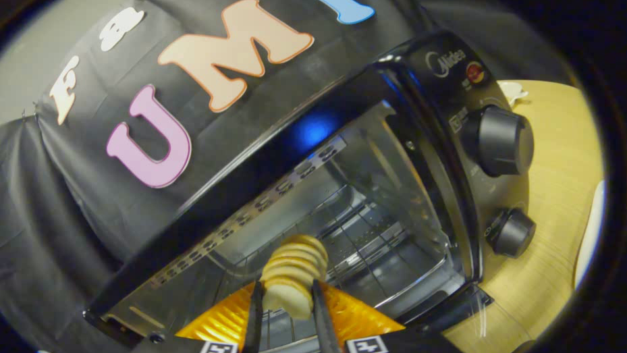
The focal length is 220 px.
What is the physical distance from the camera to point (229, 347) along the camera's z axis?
5.3cm

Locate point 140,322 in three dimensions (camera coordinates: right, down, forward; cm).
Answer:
(-13.4, 13.1, 9.4)

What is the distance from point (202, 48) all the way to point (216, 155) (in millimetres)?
367

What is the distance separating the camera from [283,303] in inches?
4.48

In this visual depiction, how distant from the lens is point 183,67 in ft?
1.538

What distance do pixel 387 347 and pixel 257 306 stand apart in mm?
73

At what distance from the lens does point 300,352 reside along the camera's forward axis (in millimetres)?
128

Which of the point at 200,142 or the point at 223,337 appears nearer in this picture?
the point at 223,337

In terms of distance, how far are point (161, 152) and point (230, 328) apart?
0.630 m

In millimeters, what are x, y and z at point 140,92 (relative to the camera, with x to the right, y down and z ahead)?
(-501, -312, 468)

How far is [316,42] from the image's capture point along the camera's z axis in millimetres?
498

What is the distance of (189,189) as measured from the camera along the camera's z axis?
570 millimetres

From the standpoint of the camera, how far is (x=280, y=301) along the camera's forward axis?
0.376ft

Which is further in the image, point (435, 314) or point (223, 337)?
point (435, 314)

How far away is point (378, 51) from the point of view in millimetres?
521

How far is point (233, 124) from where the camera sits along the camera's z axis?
539 mm

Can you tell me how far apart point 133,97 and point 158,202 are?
1.316 feet

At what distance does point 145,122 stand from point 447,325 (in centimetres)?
77.7

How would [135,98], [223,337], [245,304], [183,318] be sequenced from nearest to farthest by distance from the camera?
[223,337], [245,304], [183,318], [135,98]

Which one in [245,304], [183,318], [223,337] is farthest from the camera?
[183,318]

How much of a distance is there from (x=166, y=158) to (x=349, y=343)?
661 millimetres

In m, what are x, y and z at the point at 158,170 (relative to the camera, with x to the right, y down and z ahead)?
(-0.454, -0.032, 0.541)

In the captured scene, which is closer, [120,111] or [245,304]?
[245,304]
